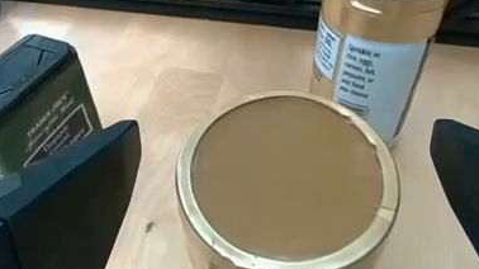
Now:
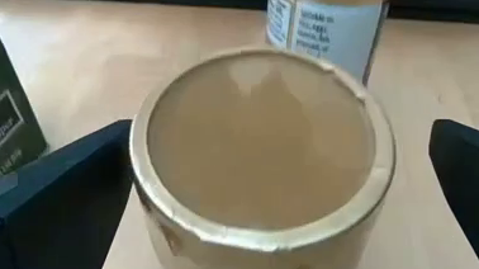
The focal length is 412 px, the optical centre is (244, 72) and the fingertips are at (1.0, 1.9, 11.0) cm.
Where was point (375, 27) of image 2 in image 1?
[419, 63]
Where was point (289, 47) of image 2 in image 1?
[335, 77]
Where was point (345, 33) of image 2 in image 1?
[389, 68]
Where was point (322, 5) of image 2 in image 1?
[369, 42]
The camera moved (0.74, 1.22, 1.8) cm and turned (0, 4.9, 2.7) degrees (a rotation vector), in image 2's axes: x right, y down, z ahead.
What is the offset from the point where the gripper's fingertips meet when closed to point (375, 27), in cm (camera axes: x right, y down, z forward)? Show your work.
Match in image 1: (419, 63)
Lens distortion: small
Corrected for the turn = (419, 63) rotated by (0, -4.9, -2.7) degrees = (378, 56)
Shift in y = 56 − 27 = 29 px
Pixels from centre = 56 − 72 = -16 px
Depth = (focal length × move down − pixels from centre × move ahead) / shift = (412 × 1.22 − (-16) × 1.8) / 29 = (502.64 − (-28.8)) / 29 = 531.44 / 29 = 18.3 cm
Right of the camera = (x − centre x) × depth / focal length = (375 − 244) × 18.3 / 412 = 5.8 cm
Down from the camera = (y − centre y) × depth / focal length = (27 − 72) × 18.3 / 412 = -2.0 cm
Offset = (right, down, depth) − fingertips = (5.8, -2.0, 18.3) − (1.0, 1.9, 11.0) = (4.8, -3.9, 7.3) cm
Between the fingers? no
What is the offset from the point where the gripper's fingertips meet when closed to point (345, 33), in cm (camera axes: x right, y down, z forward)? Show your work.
Match in image 1: (389, 68)
Lens distortion: small
Corrected for the turn = (389, 68) rotated by (0, -4.9, -2.7) degrees = (350, 62)
Shift in y = 62 − 33 = 29 px
Pixels from centre = 62 − 72 = -10 px
Depth = (focal length × move down − pixels from centre × move ahead) / shift = (412 × 1.22 − (-10) × 1.8) / 29 = (502.64 − (-18)) / 29 = 520.64 / 29 = 18.0 cm
Right of the camera = (x − centre x) × depth / focal length = (345 − 244) × 18.0 / 412 = 4.4 cm
Down from the camera = (y − centre y) × depth / focal length = (33 − 72) × 18.0 / 412 = -1.7 cm
Offset = (right, down, depth) − fingertips = (4.4, -1.7, 18.0) − (1.0, 1.9, 11.0) = (3.4, -3.6, 7.0) cm
Between the fingers? no
